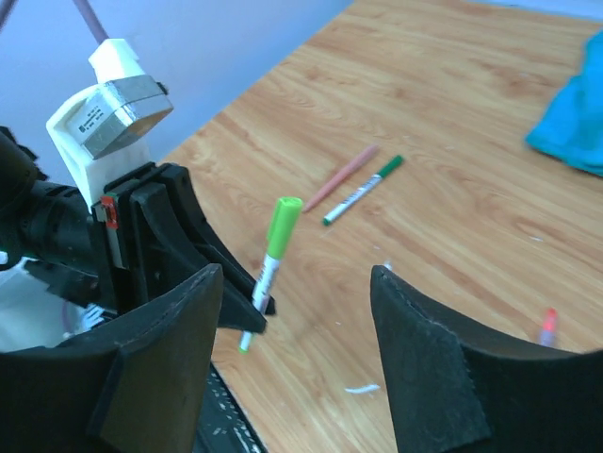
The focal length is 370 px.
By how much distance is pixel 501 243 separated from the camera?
0.396m

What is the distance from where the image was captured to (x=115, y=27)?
59.6cm

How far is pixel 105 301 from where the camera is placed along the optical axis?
0.235m

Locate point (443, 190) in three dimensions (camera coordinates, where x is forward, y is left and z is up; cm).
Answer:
(45.8, -18.1, 4.3)

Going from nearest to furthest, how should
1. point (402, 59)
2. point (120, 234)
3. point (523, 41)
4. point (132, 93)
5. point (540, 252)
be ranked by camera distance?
point (132, 93) → point (120, 234) → point (540, 252) → point (523, 41) → point (402, 59)

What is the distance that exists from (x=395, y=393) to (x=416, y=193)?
15.18 inches

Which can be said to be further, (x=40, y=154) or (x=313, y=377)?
(x=40, y=154)

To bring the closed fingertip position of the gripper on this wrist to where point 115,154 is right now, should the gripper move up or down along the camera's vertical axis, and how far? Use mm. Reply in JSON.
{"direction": "up", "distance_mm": 61}

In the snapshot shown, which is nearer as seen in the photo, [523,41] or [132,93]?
[132,93]

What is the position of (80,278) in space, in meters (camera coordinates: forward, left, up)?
(0.409, 0.246, -0.061)

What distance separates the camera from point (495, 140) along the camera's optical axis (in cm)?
47.2

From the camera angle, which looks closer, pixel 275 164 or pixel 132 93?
pixel 132 93

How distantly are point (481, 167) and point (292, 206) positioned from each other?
34.7 cm

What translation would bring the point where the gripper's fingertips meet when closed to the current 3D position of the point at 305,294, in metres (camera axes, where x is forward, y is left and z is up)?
(0.293, -0.015, -0.065)

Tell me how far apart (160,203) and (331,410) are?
271 millimetres

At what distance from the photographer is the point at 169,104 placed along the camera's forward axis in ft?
0.681

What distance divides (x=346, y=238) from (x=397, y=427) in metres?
0.361

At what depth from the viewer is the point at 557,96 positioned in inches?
17.00

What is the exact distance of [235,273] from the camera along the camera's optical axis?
253mm

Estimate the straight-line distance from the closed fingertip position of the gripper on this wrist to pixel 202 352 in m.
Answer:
0.045

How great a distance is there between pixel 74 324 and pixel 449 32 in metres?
0.767

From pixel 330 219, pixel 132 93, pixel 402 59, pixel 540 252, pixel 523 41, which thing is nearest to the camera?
pixel 132 93

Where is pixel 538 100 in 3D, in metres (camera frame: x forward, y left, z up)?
(0.482, -0.318, 0.164)

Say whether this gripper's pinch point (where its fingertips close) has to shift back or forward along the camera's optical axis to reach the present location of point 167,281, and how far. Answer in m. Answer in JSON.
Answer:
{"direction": "forward", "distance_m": 0.092}

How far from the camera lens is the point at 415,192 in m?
0.469

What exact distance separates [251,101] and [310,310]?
0.451 meters

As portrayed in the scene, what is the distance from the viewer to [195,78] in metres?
0.717
